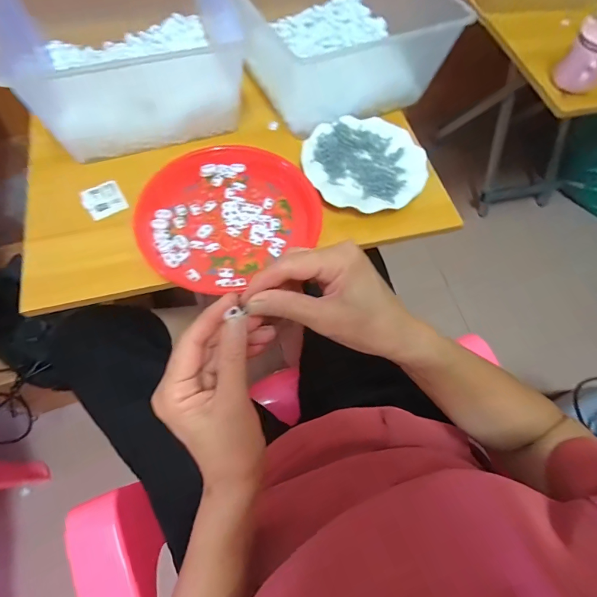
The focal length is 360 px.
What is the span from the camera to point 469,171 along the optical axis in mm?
1165

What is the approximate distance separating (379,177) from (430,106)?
880 mm

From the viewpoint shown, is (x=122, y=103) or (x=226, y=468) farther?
(x=122, y=103)

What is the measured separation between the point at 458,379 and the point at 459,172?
3.784ft

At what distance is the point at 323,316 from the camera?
25.4 cm

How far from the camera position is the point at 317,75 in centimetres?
57.3

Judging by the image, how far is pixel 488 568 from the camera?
210 millimetres

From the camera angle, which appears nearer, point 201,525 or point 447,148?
point 201,525

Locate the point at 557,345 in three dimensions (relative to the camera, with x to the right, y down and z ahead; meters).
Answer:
(0.800, 0.146, 1.111)

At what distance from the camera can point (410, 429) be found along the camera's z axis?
0.39m

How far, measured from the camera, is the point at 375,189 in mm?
526

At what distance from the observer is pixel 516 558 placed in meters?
0.21

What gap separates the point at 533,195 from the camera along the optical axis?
1167mm

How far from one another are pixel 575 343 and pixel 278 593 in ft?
3.93

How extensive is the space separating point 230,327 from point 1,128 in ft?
3.47

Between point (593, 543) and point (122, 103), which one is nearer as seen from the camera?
point (593, 543)

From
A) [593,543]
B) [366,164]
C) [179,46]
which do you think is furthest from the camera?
[179,46]

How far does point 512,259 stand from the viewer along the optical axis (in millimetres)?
1181

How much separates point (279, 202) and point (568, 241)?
108.3 centimetres

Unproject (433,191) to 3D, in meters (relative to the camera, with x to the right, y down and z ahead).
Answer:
(0.200, -0.158, 0.531)

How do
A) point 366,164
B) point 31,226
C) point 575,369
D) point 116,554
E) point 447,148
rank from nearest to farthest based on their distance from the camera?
point 116,554 → point 31,226 → point 366,164 → point 575,369 → point 447,148

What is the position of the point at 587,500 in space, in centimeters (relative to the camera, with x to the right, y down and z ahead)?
(18.5, 13.0, 23.0)

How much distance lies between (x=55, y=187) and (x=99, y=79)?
17.3cm
